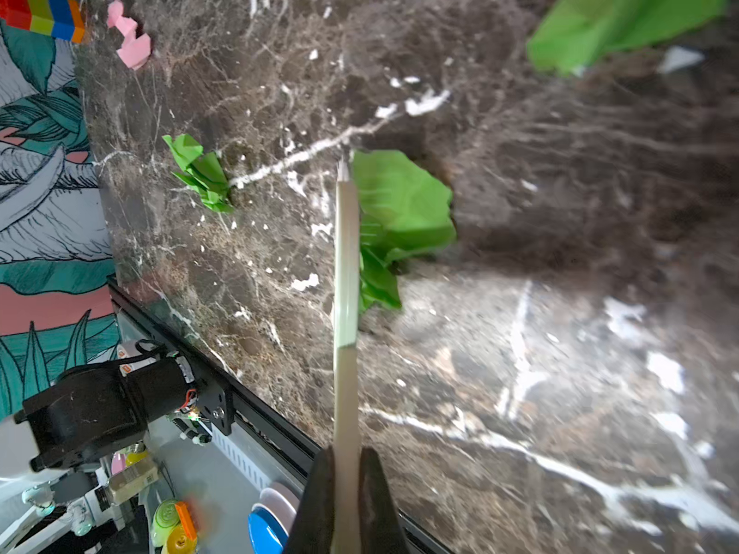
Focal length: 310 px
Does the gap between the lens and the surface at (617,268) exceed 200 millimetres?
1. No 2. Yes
1.
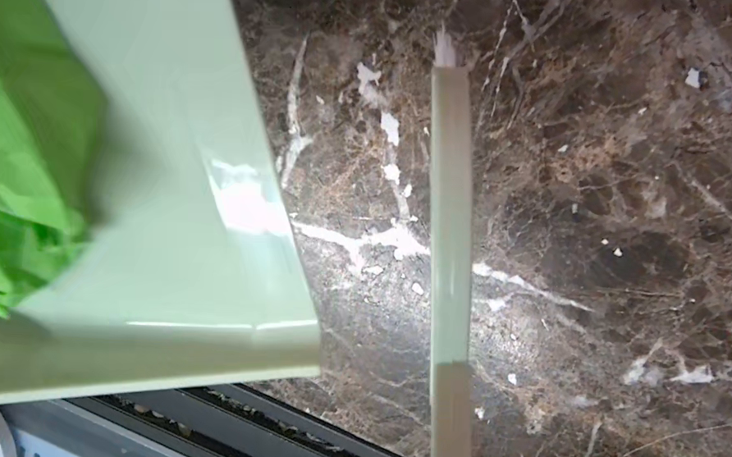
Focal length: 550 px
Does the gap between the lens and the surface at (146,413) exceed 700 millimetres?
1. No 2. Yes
1.
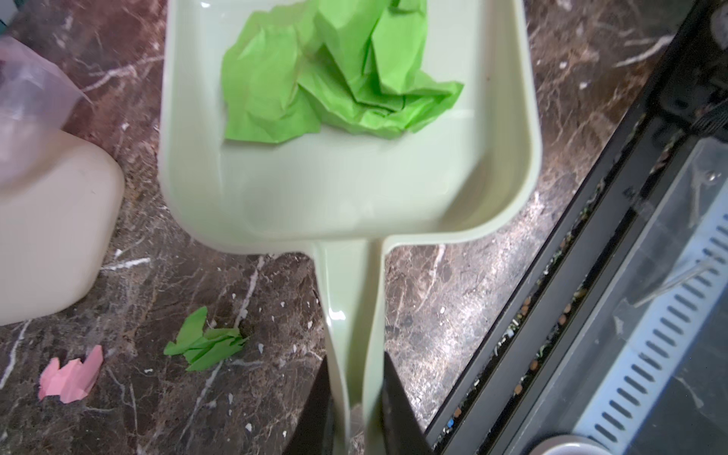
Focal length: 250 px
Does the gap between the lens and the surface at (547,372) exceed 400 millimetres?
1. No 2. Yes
1.
